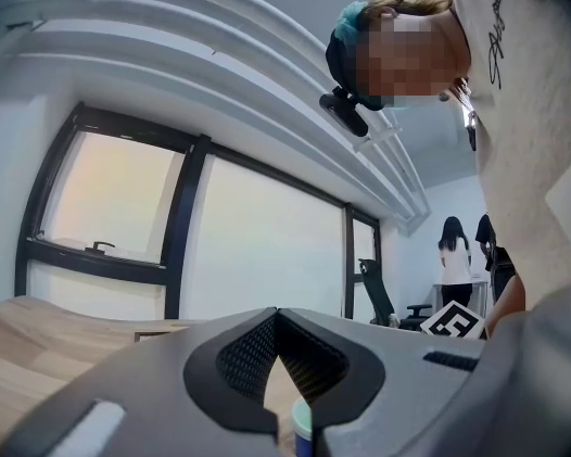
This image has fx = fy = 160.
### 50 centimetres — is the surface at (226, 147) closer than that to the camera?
Nope

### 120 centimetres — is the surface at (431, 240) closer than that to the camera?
Nope

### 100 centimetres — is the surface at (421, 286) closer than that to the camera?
Nope

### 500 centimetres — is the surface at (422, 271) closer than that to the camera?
Yep

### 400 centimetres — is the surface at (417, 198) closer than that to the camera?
Yep

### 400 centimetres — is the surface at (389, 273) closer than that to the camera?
Yep

